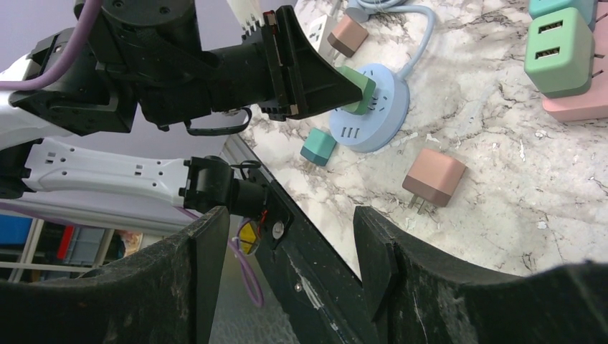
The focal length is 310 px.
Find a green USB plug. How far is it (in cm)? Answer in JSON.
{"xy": [558, 64], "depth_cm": 18.7}
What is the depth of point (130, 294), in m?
0.062
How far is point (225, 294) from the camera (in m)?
0.598
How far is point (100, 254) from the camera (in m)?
2.126
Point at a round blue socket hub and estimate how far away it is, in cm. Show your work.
Pixel: (363, 132)
Opposite edges: (349, 147), (394, 73)
Size in pixels = √((394 - 349)² + (147 - 73)²) = 87 px
Real size ≈ 9.9 cm
Depth = focal length × real size / size in pixels = 310 × 9.9 / 87 = 35.3 cm
